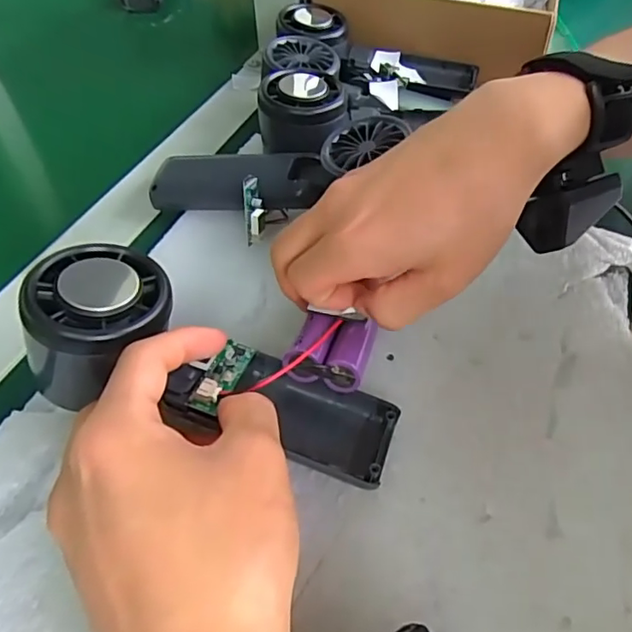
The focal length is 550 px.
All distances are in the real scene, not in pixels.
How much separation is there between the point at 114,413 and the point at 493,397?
17.3 cm

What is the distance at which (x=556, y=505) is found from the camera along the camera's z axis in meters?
0.238

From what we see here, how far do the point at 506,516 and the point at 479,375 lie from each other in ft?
0.227

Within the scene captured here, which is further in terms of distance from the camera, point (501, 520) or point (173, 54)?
point (173, 54)

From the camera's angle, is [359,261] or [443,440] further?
[443,440]

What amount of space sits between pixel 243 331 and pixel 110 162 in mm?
663

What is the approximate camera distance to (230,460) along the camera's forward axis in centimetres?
18.8

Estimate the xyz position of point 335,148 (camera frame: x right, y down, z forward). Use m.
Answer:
(0.012, -0.095, 0.306)

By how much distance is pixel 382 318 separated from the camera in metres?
0.246

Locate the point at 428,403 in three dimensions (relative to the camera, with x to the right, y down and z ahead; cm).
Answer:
(5.6, 4.2, 27.2)

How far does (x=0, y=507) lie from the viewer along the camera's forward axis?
0.253 meters

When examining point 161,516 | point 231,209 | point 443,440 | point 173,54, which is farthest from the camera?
point 173,54

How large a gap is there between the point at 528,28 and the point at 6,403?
419 mm

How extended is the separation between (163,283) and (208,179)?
0.384 ft

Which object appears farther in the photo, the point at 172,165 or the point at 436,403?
the point at 172,165

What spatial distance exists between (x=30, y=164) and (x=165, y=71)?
0.789 ft

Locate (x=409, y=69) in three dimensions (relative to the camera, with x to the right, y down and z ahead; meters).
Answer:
(0.077, -0.203, 0.430)

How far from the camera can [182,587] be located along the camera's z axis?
6.34 inches

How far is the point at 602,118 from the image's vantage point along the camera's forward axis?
0.757 feet

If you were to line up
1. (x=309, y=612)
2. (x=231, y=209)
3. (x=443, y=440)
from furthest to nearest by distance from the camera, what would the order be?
(x=231, y=209) > (x=443, y=440) > (x=309, y=612)

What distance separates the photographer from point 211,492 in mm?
178

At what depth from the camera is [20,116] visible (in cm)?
77.2

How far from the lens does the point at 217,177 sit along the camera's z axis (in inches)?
13.66
